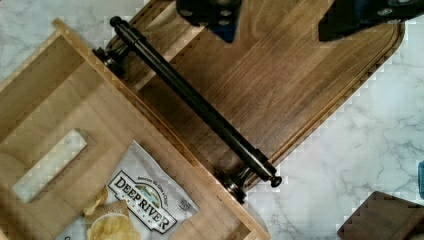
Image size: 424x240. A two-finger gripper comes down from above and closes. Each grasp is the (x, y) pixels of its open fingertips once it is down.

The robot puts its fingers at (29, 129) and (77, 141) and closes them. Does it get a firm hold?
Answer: No

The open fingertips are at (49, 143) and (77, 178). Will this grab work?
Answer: Yes

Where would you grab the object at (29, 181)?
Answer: [[44, 145], [74, 184]]

